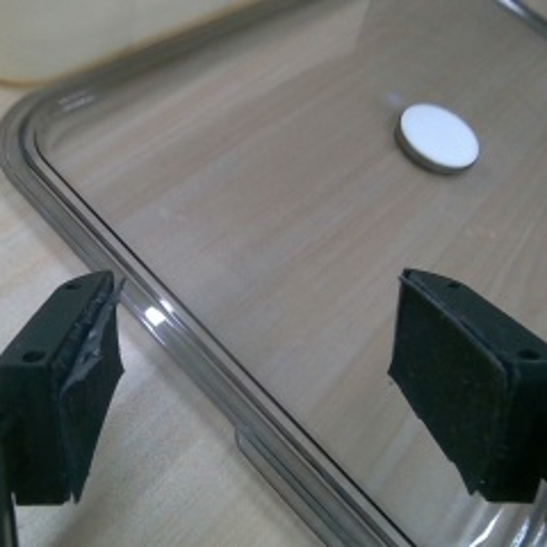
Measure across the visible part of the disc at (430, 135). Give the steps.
Real size ≈ 3.7 cm
Opposite edges: (399, 115), (473, 164)
Apparent size = √((473 - 399)² + (164 - 115)²) = 89 px
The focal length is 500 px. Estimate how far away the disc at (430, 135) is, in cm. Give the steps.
Depth = focal length × real size / apparent size = 500 × 3.7 / 89 = 20.8 cm
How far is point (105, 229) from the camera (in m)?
0.159
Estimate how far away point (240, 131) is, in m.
0.193
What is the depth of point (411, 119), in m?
0.213
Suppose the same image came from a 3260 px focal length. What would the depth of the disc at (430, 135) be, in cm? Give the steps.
Depth = focal length × real size / apparent size = 3260 × 3.7 / 89 = 135.5 cm
